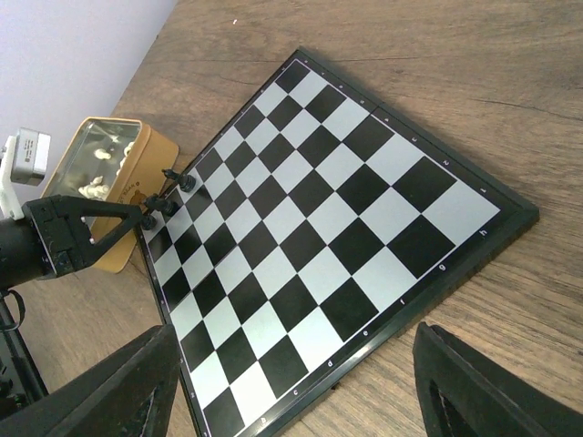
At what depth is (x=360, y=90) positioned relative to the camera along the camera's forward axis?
30.6 cm

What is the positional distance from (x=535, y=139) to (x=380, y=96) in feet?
0.42

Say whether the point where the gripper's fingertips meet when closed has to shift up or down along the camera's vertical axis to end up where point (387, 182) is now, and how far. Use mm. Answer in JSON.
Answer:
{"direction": "up", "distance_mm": 61}

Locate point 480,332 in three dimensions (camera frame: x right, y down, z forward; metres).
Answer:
(0.112, 0.067, 0.207)

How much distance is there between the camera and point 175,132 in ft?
1.57

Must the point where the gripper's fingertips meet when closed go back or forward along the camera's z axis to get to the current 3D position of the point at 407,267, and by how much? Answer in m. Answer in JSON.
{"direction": "forward", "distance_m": 0.133}

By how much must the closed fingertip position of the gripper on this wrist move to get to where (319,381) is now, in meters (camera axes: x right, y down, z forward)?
(0.018, 0.073, 0.137)

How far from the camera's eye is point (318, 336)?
24.4 centimetres

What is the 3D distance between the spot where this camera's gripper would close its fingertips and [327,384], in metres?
0.15

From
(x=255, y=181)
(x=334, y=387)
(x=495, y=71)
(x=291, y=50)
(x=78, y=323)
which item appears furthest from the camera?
(x=78, y=323)

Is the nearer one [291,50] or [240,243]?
[240,243]

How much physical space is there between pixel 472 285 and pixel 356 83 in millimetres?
209

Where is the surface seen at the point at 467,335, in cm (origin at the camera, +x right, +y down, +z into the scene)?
(10.6, 7.0, 21.1)

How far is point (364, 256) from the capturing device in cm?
24.7

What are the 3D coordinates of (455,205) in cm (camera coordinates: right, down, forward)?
(10.6, -0.8, 22.6)

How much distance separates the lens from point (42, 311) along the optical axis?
49.8 centimetres

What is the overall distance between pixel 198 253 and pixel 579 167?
299 millimetres

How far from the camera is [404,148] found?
261 millimetres

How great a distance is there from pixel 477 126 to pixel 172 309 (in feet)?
0.98

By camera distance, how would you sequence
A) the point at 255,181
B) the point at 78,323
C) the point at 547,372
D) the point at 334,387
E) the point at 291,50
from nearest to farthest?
the point at 547,372 → the point at 334,387 → the point at 255,181 → the point at 291,50 → the point at 78,323

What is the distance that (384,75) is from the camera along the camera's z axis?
318 millimetres

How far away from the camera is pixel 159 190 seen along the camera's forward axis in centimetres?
44.2

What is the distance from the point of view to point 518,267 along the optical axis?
20.9 cm

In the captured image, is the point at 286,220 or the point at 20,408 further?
the point at 20,408

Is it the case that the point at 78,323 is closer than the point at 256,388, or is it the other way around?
the point at 256,388

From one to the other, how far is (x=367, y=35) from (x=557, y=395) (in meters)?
0.32

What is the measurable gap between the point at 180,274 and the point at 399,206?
21.5 cm
